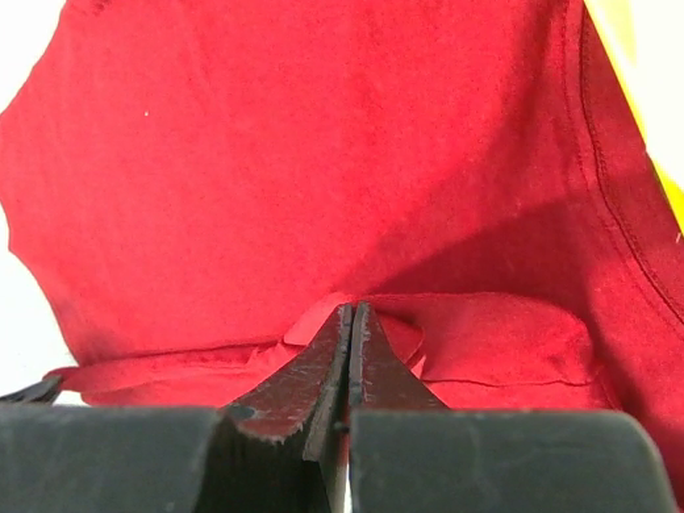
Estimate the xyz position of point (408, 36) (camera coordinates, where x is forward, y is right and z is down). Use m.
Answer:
(0.234, 0.031, -0.101)

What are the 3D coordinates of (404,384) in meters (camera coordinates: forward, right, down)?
(0.087, 0.011, 0.022)

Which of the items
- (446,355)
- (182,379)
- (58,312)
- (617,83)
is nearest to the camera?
(617,83)

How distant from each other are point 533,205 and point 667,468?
5.29 inches

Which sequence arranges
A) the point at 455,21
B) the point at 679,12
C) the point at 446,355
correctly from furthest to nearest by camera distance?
the point at 446,355, the point at 455,21, the point at 679,12

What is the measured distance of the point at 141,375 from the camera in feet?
1.630

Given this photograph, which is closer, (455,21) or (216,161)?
(455,21)

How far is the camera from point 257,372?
398mm

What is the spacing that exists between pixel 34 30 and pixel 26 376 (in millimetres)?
546

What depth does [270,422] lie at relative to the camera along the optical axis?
0.228 ft

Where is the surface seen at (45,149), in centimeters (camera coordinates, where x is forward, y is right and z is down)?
(50.5, -28.2, -10.2)

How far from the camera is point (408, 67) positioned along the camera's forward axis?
24.0cm

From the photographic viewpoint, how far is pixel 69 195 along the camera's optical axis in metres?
0.506

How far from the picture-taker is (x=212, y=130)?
343 millimetres

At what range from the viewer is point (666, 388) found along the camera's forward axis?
8.31 inches

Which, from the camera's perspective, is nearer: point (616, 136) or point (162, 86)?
point (616, 136)

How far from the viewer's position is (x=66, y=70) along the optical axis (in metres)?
0.435

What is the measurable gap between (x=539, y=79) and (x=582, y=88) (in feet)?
0.056

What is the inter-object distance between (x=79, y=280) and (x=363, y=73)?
1.414 ft

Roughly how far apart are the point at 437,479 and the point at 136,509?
18 millimetres

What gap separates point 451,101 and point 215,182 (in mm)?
187

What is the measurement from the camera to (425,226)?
26.3cm
